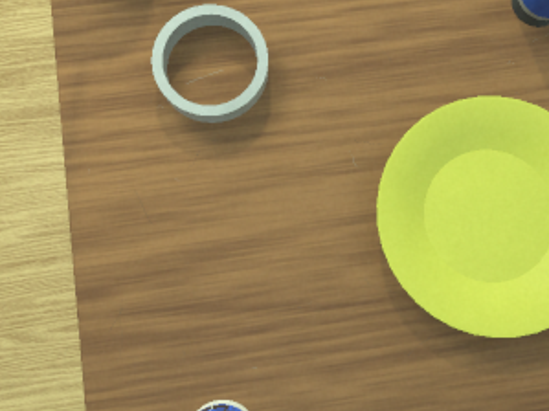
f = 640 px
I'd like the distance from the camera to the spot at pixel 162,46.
Approximately 0.503m

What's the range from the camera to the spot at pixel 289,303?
Approximately 0.509m

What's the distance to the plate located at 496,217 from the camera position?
Approximately 0.511m

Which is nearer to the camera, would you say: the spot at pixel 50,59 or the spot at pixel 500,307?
The spot at pixel 500,307

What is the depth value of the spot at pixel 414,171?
Approximately 0.507m

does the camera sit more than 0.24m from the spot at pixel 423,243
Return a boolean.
True

